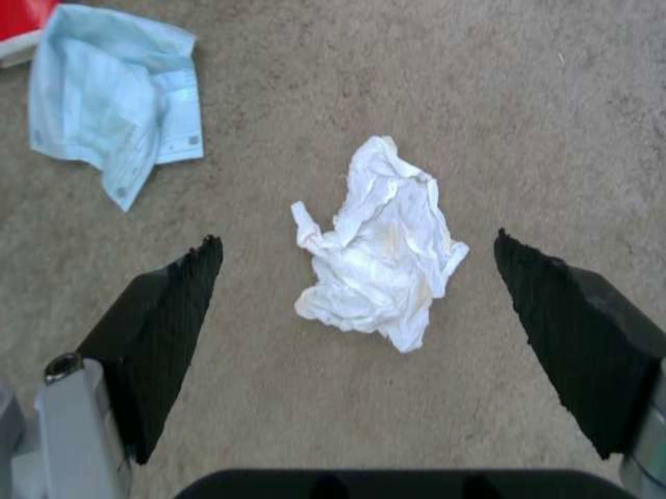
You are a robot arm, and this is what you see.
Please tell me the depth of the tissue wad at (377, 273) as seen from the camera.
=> 22.2 cm
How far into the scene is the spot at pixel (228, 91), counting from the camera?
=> 26.5 cm
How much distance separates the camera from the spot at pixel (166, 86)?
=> 25.9 cm
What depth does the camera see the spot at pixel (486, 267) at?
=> 23.9 cm
